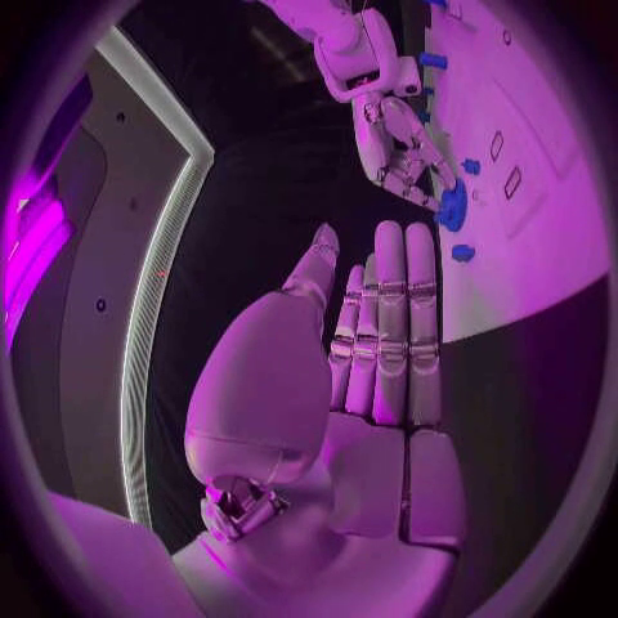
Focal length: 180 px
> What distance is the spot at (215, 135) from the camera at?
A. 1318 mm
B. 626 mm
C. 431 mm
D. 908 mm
A
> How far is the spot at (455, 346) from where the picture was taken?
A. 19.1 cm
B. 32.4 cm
A
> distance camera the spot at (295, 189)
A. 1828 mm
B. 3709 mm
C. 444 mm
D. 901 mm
D
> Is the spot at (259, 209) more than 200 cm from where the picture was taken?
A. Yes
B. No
B
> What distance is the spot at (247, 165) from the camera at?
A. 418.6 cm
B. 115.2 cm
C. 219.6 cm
B
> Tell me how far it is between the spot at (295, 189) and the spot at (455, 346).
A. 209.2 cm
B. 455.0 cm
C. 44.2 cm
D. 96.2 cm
D
